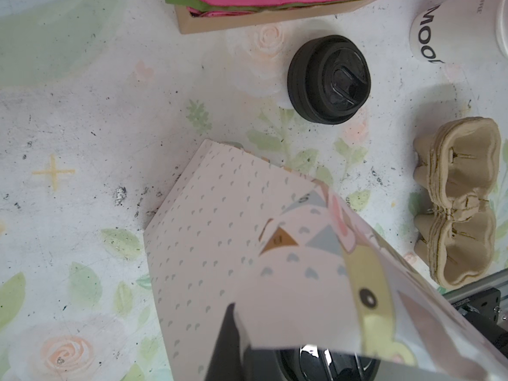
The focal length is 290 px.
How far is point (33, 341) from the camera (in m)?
0.28
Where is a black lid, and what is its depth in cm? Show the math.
Location: (328, 82)
Endpoints: (288, 91), (368, 71)
Span in pixels = sqrt((368 - 288)**2 + (91 - 71)**2) = 82 px
True span ~ 9.0 cm
Depth = focal length * true span / span in pixels = 290 * 9.0 / 82 = 31.8 cm
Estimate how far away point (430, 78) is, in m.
0.40
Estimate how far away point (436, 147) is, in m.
0.37
